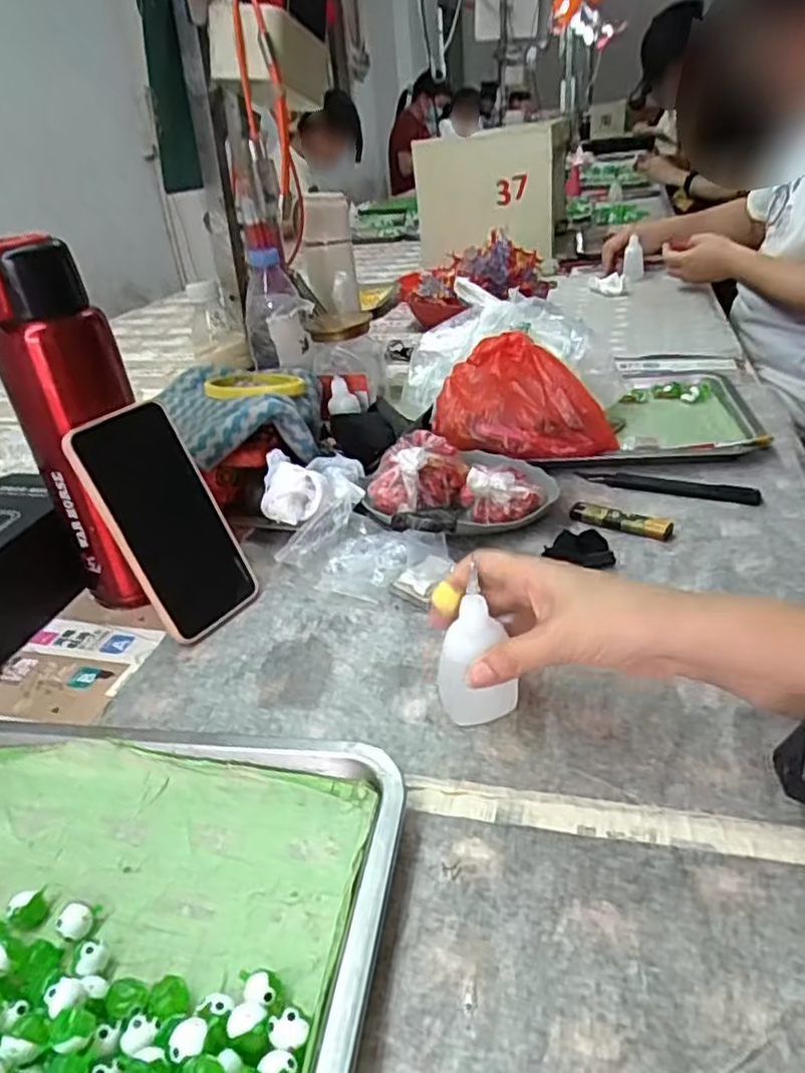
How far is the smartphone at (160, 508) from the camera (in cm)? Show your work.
Edges: (106, 417), (224, 625)
True span across the line of sight ≈ 17.0 cm
Span in the image = √((224 - 106)² + (625 - 417)²) = 239 px
Focal length ≈ 690 px
Distance = focal length · true span / span in the image = 690 · 17.0 / 239 = 49.1 cm
